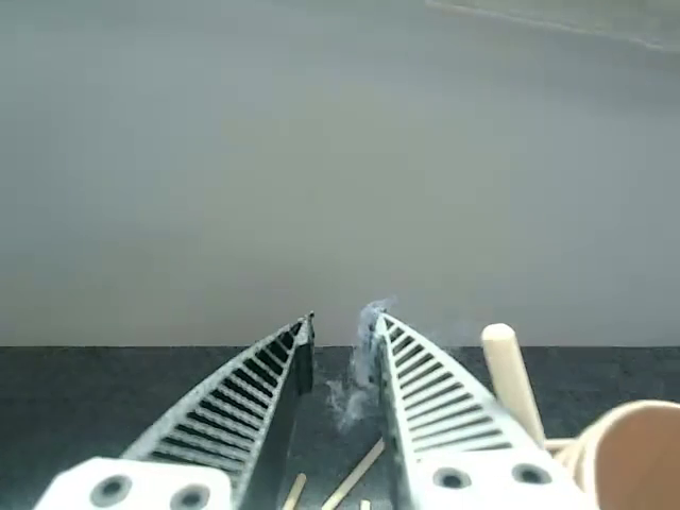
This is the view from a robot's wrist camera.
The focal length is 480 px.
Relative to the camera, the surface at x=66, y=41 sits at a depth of 19 cm.
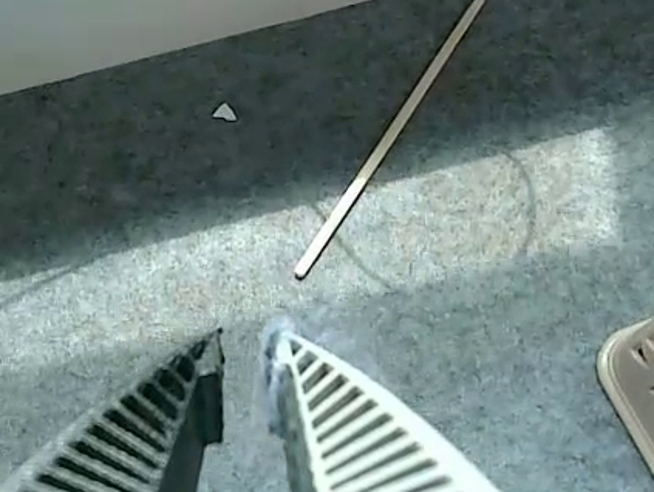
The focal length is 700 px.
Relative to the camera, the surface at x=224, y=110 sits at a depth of 35 cm.
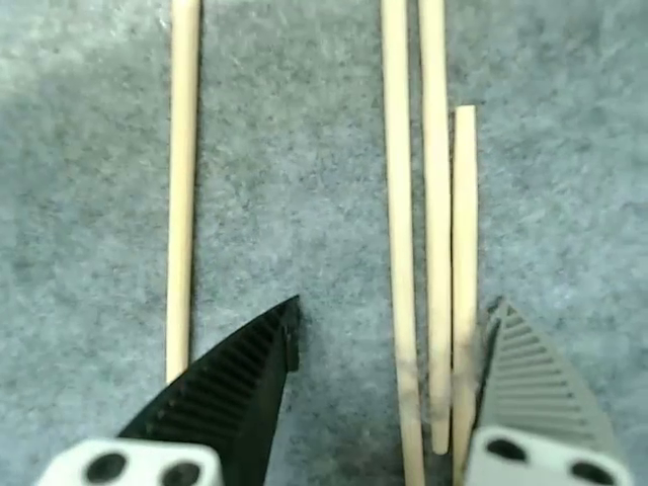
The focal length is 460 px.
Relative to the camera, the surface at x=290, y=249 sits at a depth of 11 cm.
